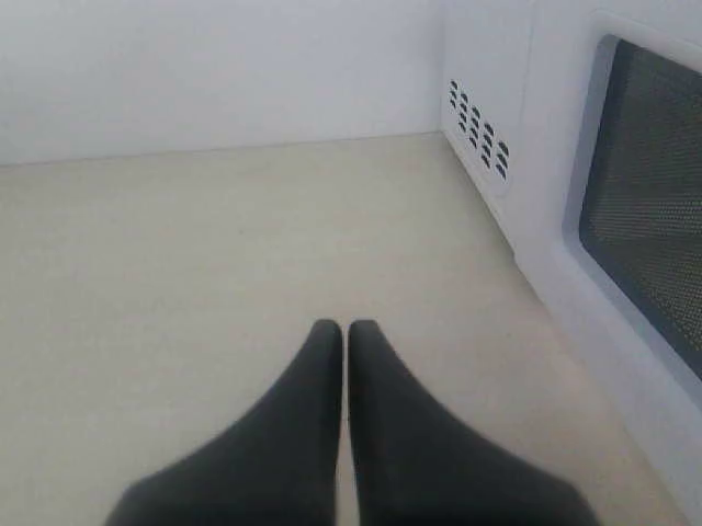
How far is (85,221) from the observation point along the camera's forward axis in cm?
53.4

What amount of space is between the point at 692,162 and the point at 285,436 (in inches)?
9.44

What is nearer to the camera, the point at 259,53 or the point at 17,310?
the point at 17,310

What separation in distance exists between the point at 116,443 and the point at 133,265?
183 mm

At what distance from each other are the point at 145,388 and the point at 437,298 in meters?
0.212

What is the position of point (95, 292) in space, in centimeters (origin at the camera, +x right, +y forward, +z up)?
(-20.4, 43.9, -4.3)

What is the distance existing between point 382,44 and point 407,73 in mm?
45

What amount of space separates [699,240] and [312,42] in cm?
44.6

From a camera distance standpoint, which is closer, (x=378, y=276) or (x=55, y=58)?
(x=378, y=276)

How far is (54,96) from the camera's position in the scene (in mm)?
596

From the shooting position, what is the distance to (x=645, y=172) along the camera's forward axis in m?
0.274

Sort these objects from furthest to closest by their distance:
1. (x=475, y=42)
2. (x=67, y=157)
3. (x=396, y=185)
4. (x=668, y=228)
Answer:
(x=67, y=157) → (x=396, y=185) → (x=475, y=42) → (x=668, y=228)

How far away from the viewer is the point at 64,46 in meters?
0.566

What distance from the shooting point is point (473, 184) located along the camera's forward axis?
549 mm

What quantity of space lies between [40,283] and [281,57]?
12.87 inches

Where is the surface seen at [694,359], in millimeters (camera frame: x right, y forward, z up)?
(159, 250, -56)

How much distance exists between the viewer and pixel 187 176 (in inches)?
23.73

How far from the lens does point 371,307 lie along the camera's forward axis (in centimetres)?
40.4

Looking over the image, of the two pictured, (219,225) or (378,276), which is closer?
(378,276)

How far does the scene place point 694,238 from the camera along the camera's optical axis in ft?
0.804

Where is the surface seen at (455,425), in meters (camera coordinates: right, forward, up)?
(0.014, 0.071, -0.024)

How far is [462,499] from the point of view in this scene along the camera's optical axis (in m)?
0.051

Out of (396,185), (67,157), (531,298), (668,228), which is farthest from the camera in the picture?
(67,157)
